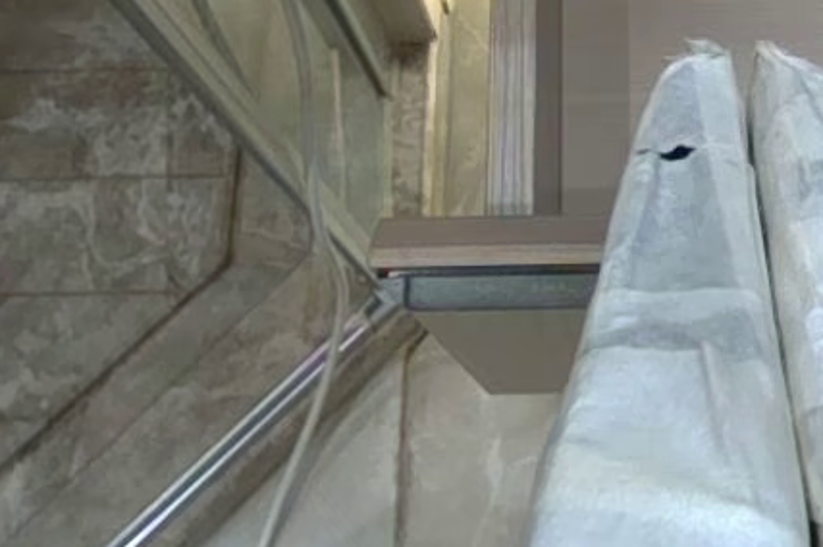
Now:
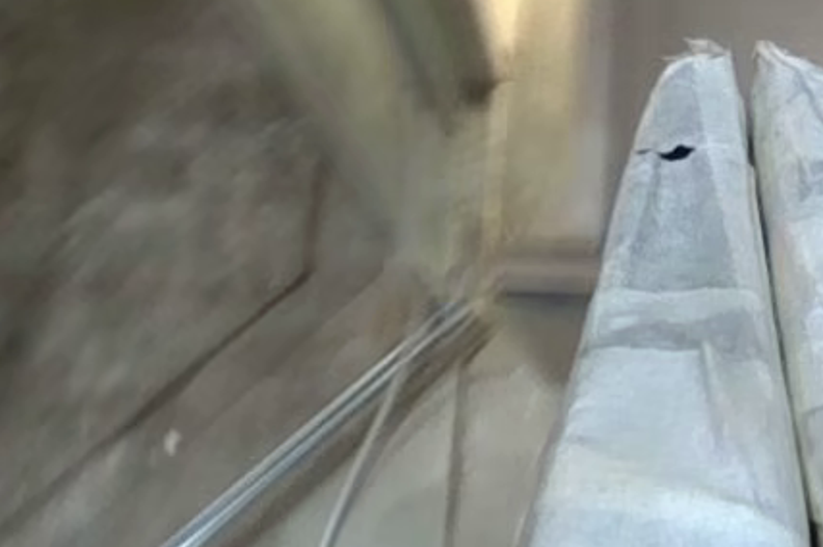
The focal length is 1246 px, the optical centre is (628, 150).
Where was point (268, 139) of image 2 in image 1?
[181, 113]
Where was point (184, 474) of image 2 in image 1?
[94, 496]
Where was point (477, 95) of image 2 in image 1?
[407, 53]
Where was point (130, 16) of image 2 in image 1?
out of view
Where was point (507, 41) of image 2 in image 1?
out of view
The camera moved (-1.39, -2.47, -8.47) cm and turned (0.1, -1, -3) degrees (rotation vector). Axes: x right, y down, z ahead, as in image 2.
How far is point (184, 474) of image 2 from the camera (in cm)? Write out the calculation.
Same point in image 1: (94, 496)
Lens distortion: small
Corrected for the turn = (94, 496) rotated by (-0.1, 1, 3) degrees = (102, 468)
Shift in x = 102 - 184 = -82 px
Pixels from centre = 102 - 628 = -526 px
Depth = (focal length * move right - pixels from centre * move ahead) / shift = (1246 * (-1.39) - (-526) * (-8.47)) / (-82) = (-1731.94 - 4455.22) / (-82) = -6187.16 / (-82) = 75.5 cm
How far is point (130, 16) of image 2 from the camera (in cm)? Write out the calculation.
Same point in image 1: out of view, so can't triangulate
Estimated depth ~ 86.7 cm
